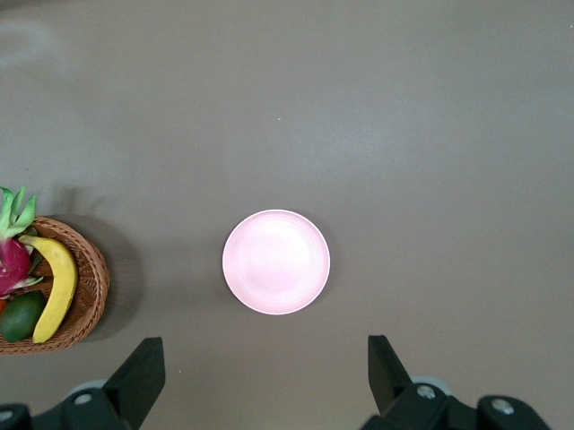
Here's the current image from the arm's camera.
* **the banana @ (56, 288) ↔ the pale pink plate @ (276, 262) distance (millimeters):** 392
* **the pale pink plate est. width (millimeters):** 200
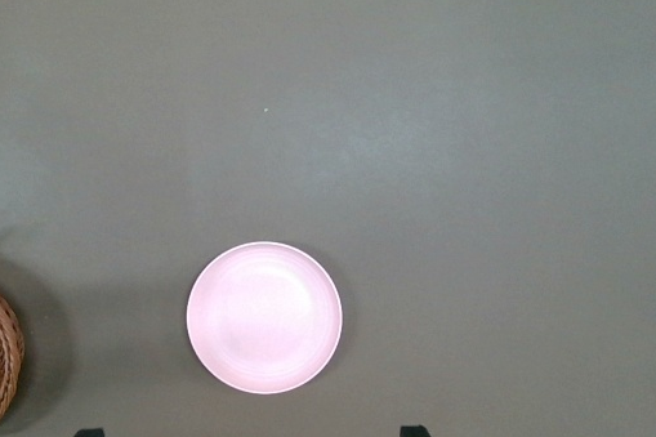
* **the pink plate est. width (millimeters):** 200
